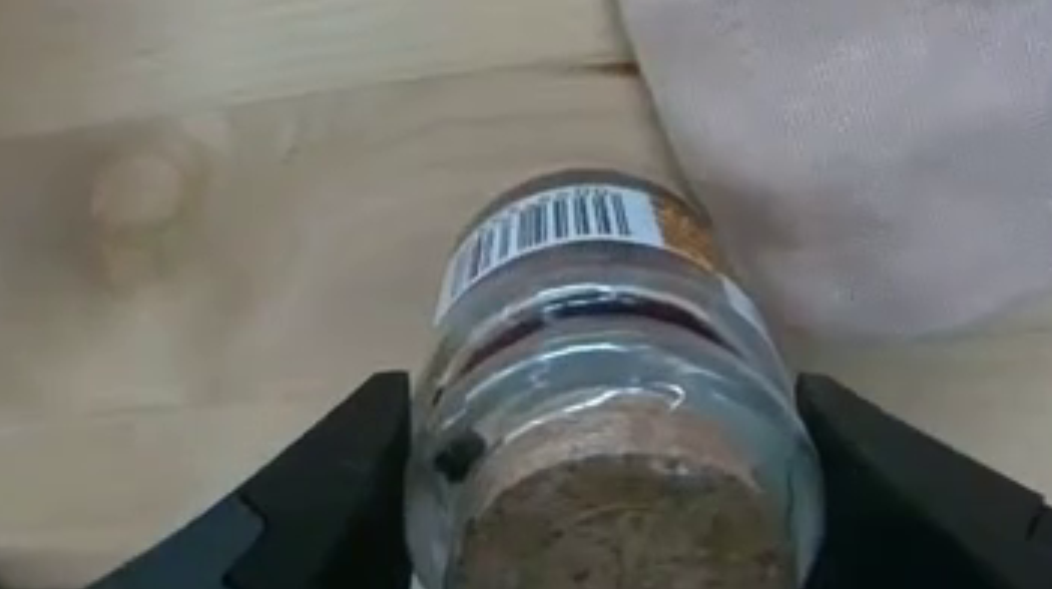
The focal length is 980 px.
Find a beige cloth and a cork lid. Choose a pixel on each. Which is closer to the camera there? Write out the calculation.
Beige cloth: pixel (975, 136), depth ≈ 11.8 cm
Cork lid: pixel (623, 575), depth ≈ 8.1 cm
Comparison: 8.1 < 11.8
Answer: cork lid
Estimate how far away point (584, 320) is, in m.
0.09
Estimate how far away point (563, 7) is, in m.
0.12
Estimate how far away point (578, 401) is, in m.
0.08
